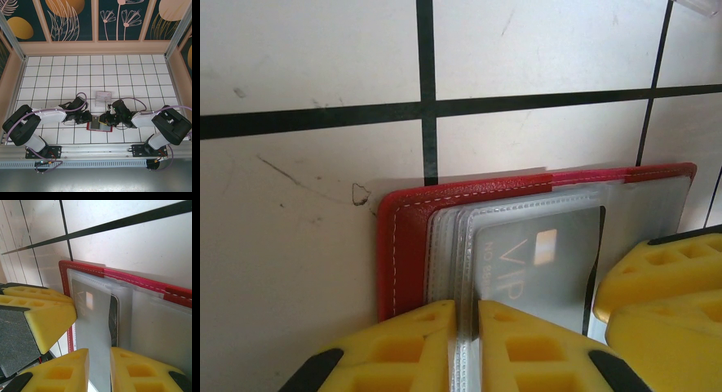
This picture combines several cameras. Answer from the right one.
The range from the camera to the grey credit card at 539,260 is 10.4 cm.
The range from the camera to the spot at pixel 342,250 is 7.4 cm.
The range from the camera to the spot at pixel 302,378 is 5.4 cm.
